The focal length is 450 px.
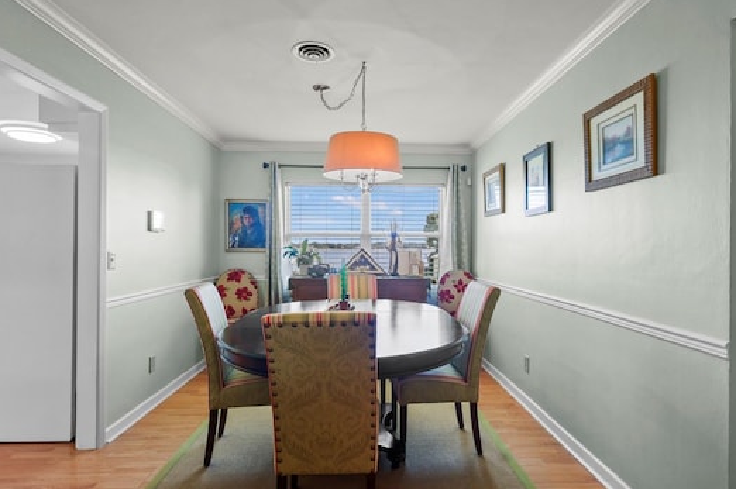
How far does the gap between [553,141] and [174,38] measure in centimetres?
247

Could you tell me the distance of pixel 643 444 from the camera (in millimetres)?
2019

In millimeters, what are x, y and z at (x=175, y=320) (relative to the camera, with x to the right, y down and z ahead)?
(-1679, 666, 3989)

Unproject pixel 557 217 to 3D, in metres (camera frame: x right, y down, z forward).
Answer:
(1.28, -0.18, 3.00)

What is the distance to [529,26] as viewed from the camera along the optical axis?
240 cm

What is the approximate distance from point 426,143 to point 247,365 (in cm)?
379

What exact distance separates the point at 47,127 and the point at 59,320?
1.42 metres

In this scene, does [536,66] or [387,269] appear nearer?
[536,66]

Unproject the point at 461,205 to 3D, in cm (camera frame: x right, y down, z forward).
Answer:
(109, -46, 519)

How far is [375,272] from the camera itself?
502 cm

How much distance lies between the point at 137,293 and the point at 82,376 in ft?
2.18

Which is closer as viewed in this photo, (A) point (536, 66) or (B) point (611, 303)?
(B) point (611, 303)

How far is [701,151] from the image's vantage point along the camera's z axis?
1679mm

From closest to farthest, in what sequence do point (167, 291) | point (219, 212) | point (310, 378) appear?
point (310, 378) < point (167, 291) < point (219, 212)

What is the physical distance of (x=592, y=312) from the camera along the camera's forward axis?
2.47 m

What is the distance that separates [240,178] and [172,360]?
2190 millimetres

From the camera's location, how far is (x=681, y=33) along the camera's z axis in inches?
70.8

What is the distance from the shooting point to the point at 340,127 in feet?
14.7

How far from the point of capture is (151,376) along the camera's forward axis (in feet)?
11.6

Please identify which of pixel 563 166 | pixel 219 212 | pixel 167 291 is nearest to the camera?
pixel 563 166

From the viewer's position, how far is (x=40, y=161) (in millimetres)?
5260

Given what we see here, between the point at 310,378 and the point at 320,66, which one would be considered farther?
the point at 320,66

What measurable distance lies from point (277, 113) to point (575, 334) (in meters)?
3.01
